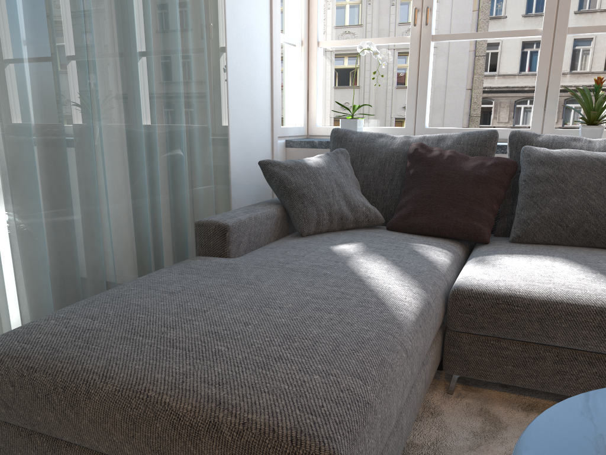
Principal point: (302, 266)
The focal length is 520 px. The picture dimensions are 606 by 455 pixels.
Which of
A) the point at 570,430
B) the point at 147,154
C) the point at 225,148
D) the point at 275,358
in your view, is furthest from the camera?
the point at 225,148

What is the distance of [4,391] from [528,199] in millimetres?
1958

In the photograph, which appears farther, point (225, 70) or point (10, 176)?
point (225, 70)

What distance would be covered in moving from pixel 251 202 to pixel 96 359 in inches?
69.6

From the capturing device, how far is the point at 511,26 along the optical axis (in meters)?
51.6

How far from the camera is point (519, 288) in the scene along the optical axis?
1658 millimetres

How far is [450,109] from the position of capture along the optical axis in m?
55.7

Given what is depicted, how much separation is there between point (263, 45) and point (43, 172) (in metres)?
1.54

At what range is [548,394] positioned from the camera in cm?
181

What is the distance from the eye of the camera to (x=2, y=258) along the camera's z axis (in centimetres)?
151

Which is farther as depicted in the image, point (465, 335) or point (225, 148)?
point (225, 148)

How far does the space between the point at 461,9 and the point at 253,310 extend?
5977 centimetres

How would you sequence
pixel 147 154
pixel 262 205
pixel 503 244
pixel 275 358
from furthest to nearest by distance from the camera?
pixel 262 205 > pixel 503 244 > pixel 147 154 > pixel 275 358

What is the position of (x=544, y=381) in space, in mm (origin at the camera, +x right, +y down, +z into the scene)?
(755, 358, 1639)

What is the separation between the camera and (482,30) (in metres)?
52.3

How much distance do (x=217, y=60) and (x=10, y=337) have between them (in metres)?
1.60

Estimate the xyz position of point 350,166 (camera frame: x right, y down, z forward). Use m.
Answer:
(0.23, -0.49, 2.54)

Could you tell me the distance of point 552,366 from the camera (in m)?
1.62

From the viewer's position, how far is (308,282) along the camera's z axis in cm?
161

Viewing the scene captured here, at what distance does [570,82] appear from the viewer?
4979 cm

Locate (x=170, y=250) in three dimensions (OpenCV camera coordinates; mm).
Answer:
(-561, -68, 2220)

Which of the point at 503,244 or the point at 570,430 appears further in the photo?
the point at 503,244

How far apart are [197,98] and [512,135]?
142cm
